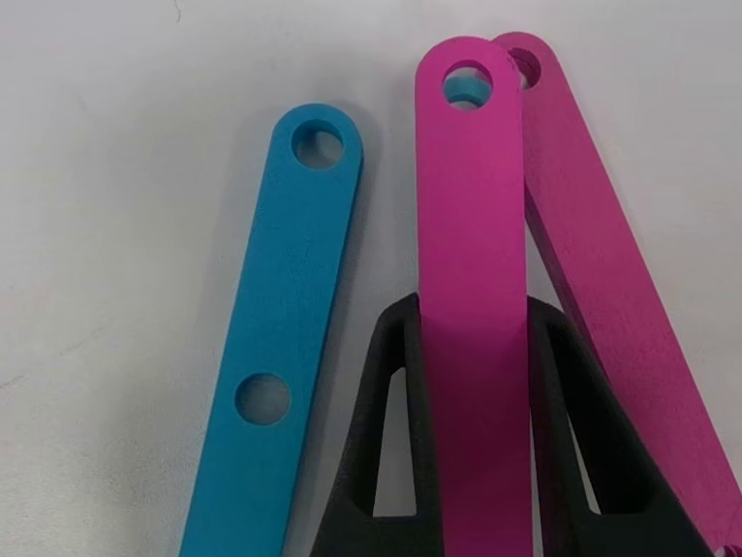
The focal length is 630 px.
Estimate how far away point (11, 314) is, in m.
0.120
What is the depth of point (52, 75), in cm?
12.6
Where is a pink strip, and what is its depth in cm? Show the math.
Location: (471, 180)
Edge pixels: (423, 331), (525, 329)
Span in the image = sqrt((525 - 423)**2 + (331 - 329)**2) = 102 px
Real span ~ 1.8 cm
Depth = focal length * real span / span in the image = 630 * 1.8 / 102 = 11.1 cm
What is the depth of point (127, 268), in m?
0.124
